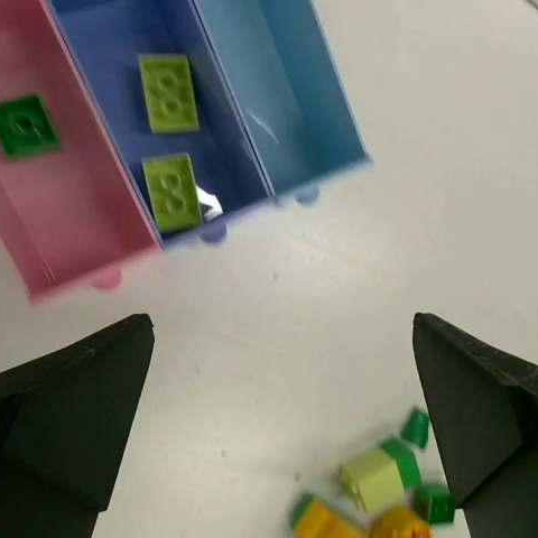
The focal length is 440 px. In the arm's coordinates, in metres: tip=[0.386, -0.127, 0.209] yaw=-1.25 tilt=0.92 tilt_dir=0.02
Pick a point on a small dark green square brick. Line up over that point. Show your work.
Small dark green square brick: at (20, 120)
Where the gripper would land: (195, 290)
Gap right in the picture ≈ -0.108 m
Gap up in the picture ≈ 0.109 m
Picture right, in the arm's axes = (cos(yaw), sin(yaw)) = (cos(-1.25), sin(-1.25)) = (0.315, -0.949)
Picture up, in the arm's axes = (-sin(yaw), cos(yaw)) = (0.949, 0.315)
Move = gap right × picture right + gap up × picture up = -0.108 × (0.315, -0.949) + 0.109 × (0.949, 0.315) = (0.069, 0.137) m
Target = tip + move = (0.386, -0.127) + (0.069, 0.137) = (0.455, 0.010) m
Length of the move = √(0.069² + 0.137²) = 0.153 m
Lined up to begin with (within 0.02 m)? 0.153 ≥ 0.02, so no
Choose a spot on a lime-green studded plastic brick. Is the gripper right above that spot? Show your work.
Lime-green studded plastic brick: at (165, 72)
Where the gripper would land: (195, 290)
Gap right in the picture ≈ -0.024 m
Gap up in the picture ≈ 0.148 m
Picture right, in the arm's axes = (cos(yaw), sin(yaw)) = (cos(-1.25), sin(-1.25)) = (0.315, -0.949)
Picture up, in the arm's axes = (-sin(yaw), cos(yaw)) = (0.949, 0.315)
Move = gap right × picture right + gap up × picture up = -0.024 × (0.315, -0.949) + 0.148 × (0.949, 0.315) = (0.133, 0.069) m
Target = tip + move = (0.386, -0.127) + (0.133, 0.069) = (0.519, -0.058) m
Length of the move = √(0.133² + 0.069²) = 0.150 m
Lined up (within 0.02 m)? 0.150 ≥ 0.02, so no
